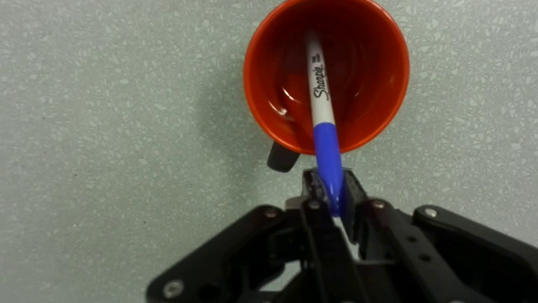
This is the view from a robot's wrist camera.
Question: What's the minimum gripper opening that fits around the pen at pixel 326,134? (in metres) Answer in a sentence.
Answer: From the image, the width of the pen at pixel 326,134 is estimated at 0.012 m.

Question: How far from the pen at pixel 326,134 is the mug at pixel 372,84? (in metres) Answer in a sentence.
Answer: Between the mug at pixel 372,84 and the pen at pixel 326,134, the distance is 0.053 m.

